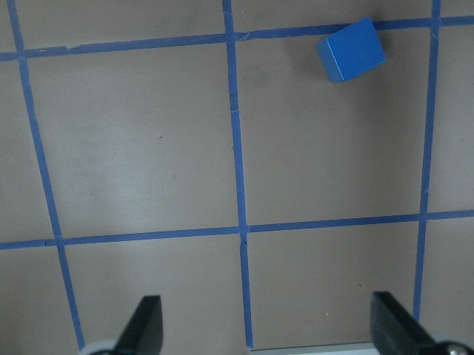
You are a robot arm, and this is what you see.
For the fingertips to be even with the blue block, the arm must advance 21 cm.
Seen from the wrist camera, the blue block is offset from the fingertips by 10 cm to the right.
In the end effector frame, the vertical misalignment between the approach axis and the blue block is 16 cm up.
